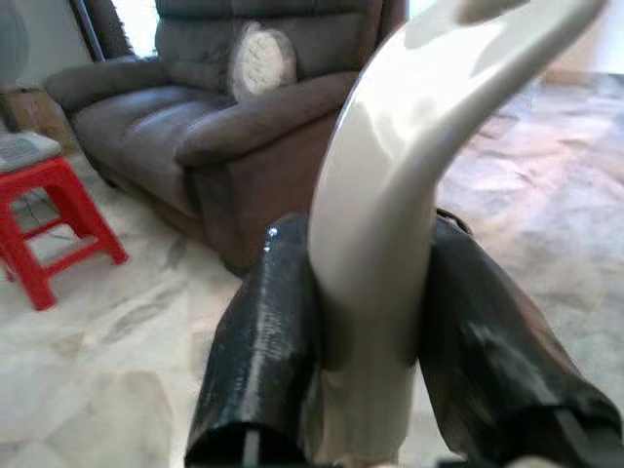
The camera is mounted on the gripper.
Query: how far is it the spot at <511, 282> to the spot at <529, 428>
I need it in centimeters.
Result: 2.8 centimetres
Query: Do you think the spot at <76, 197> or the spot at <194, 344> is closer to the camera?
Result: the spot at <194, 344>
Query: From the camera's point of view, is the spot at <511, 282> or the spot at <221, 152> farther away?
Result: the spot at <221, 152>
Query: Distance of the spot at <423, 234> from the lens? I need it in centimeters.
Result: 6.3 centimetres
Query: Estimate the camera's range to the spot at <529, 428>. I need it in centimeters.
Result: 6.9 centimetres
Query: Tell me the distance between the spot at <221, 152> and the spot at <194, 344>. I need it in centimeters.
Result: 50.7 centimetres
